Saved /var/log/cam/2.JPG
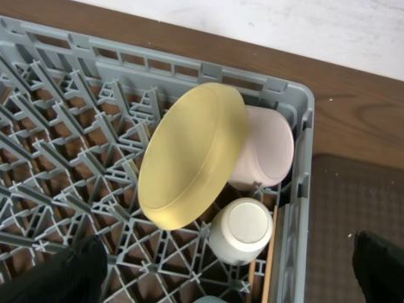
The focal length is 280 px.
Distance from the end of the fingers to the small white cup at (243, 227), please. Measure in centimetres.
20.8 centimetres
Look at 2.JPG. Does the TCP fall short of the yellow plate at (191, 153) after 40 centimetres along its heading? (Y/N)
N
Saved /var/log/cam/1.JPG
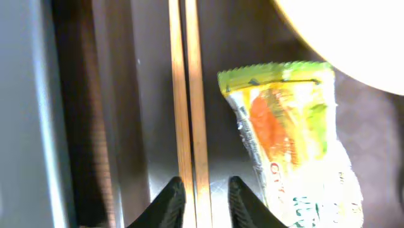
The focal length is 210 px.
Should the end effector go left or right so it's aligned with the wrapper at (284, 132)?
right
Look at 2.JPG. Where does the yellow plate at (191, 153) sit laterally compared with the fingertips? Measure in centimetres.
left: 3.6 centimetres
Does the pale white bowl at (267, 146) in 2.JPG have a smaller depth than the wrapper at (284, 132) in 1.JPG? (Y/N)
N
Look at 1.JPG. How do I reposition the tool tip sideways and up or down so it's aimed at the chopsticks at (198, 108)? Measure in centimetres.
left: 0.2 centimetres, up: 2.6 centimetres
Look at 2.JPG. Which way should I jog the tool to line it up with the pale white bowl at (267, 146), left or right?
right
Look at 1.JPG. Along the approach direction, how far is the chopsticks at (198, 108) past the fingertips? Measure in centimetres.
3.1 centimetres
